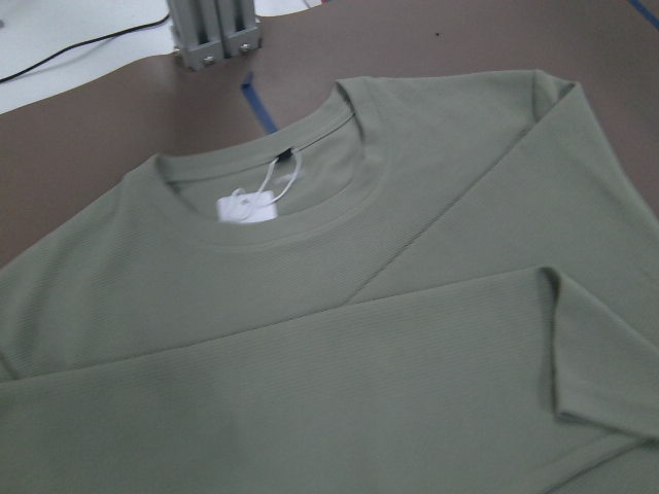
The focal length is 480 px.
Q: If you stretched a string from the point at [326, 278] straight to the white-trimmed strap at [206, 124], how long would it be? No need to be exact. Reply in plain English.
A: This image doesn't seem to have a white-trimmed strap in it.
Q: i need the depth for the collar at [257, 221]
No need to be exact. Reply in plain English.
A: Depth: 35 centimetres.
